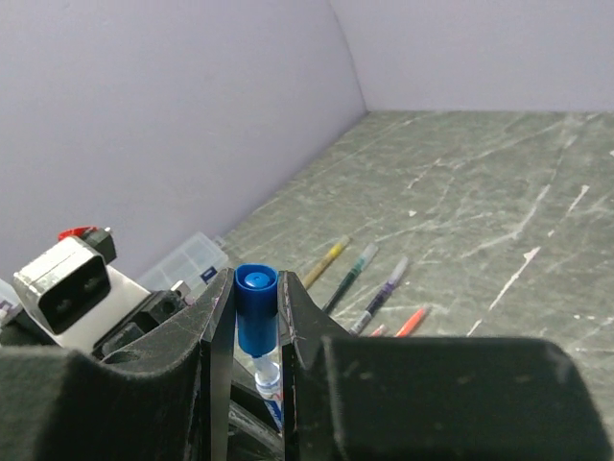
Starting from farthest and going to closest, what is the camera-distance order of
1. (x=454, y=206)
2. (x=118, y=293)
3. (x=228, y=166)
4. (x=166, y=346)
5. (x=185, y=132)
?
(x=228, y=166) → (x=185, y=132) → (x=454, y=206) → (x=118, y=293) → (x=166, y=346)

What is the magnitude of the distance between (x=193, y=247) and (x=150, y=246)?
0.082 m

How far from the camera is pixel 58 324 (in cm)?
21.9

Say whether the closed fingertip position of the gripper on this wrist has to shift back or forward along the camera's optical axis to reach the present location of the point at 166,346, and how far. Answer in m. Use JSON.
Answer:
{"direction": "back", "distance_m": 0.069}

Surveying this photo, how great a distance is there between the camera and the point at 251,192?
2.781ft

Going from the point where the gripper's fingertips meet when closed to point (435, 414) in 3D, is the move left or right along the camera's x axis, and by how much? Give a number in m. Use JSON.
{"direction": "right", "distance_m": 0.026}

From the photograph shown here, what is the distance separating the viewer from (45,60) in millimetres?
581

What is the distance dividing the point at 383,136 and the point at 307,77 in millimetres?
202

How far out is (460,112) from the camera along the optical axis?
30.56 inches

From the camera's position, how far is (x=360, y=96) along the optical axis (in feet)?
3.157

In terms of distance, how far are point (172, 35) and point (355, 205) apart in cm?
42.0

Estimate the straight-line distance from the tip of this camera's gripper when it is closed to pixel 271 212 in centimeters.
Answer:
65.2

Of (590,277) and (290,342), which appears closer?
(290,342)

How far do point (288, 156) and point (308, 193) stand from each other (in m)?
0.130

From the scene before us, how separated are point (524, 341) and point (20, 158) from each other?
721mm

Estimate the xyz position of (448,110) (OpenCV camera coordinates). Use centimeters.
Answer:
(26.5, -22.6, 80.4)

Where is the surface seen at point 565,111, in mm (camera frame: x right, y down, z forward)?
(384, -177, 644)

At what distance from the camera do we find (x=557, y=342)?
0.390 meters

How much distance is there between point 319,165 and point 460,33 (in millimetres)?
336

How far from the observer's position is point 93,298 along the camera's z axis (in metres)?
0.233

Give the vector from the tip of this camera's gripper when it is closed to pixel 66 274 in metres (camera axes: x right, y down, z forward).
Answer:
(-0.110, 0.005, 0.061)

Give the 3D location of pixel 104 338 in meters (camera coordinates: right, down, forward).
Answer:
(-0.120, 0.064, 0.236)

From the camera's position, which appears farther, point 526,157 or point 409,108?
point 409,108

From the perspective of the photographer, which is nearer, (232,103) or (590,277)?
(590,277)

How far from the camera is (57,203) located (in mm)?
633

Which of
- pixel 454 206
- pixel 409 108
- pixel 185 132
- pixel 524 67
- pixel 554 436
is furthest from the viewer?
pixel 409 108

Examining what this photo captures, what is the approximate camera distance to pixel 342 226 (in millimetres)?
664
